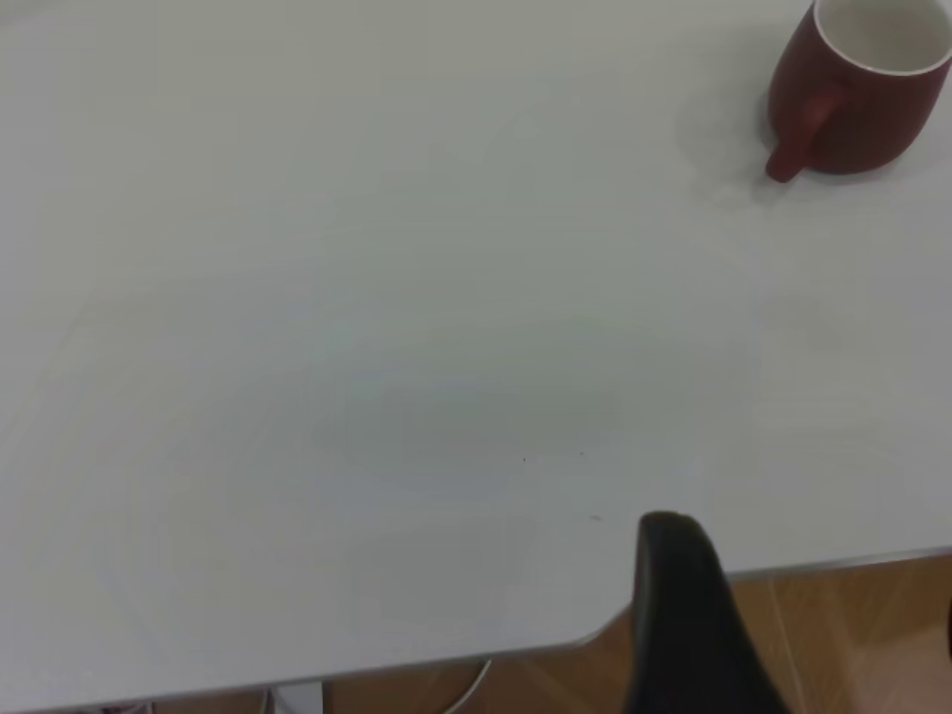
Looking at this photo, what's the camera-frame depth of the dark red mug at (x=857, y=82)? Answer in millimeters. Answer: approx. 505 mm
